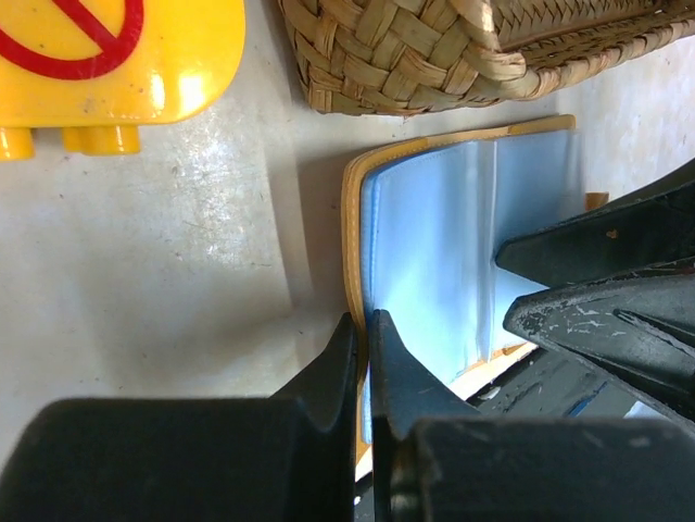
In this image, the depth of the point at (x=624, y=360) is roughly 15.7 centimeters.
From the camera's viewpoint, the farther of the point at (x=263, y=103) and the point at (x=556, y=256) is the point at (x=556, y=256).
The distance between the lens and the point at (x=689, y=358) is 15.2 centimeters.
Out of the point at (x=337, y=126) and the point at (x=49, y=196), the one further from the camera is the point at (x=337, y=126).
